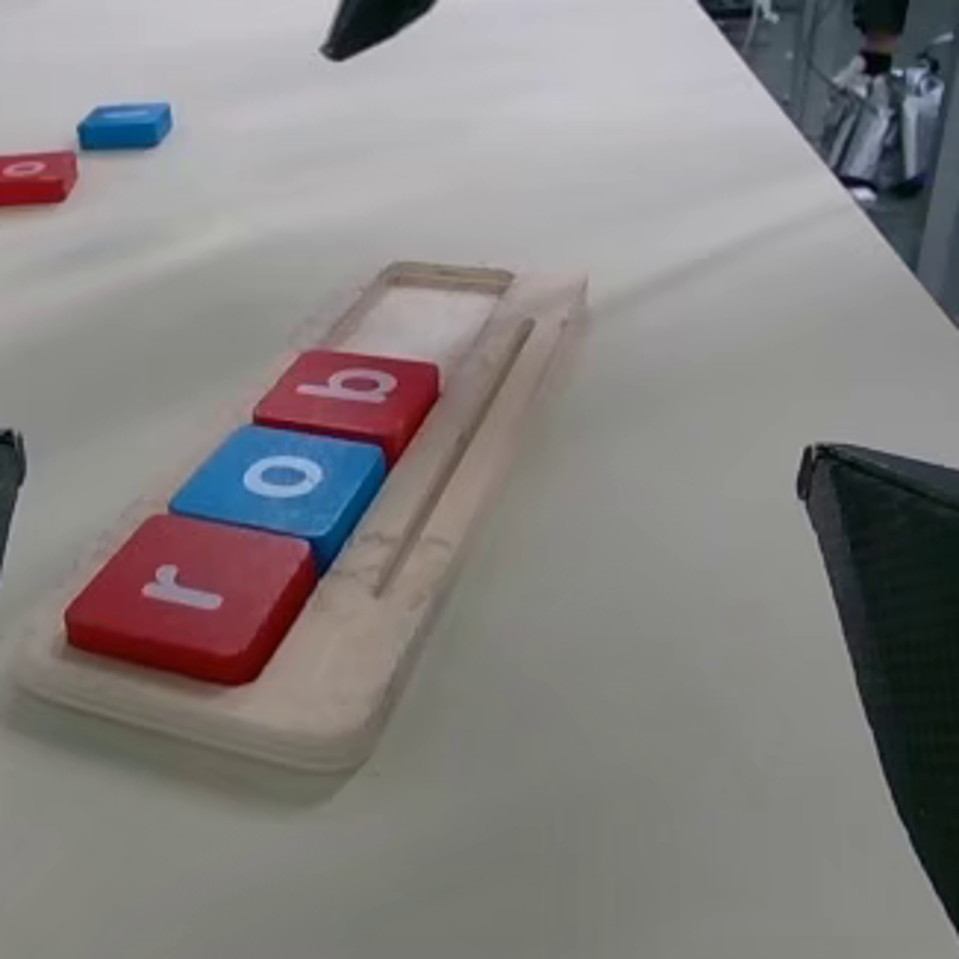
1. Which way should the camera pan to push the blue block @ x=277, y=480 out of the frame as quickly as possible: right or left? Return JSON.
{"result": "right"}
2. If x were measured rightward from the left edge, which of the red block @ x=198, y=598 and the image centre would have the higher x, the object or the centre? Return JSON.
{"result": "the centre"}
